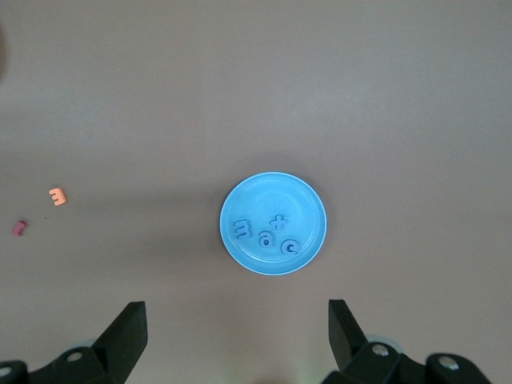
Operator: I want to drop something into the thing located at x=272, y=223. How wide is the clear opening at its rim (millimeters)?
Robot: 185
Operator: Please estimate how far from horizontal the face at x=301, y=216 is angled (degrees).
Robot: 6
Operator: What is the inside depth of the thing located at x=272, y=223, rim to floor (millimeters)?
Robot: 18
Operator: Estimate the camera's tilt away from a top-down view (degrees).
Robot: 10
